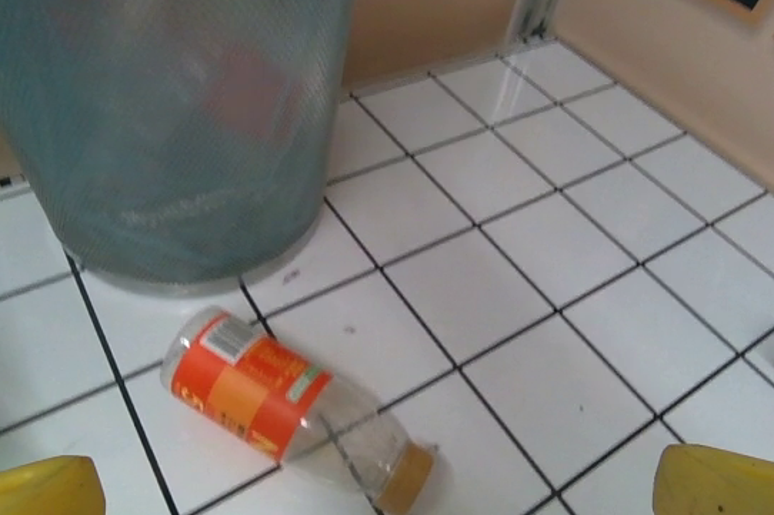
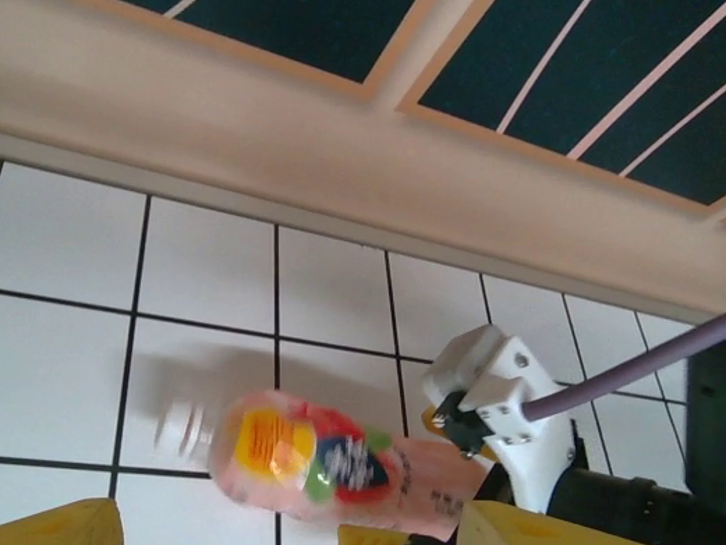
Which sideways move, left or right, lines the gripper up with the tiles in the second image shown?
left
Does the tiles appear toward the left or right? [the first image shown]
right
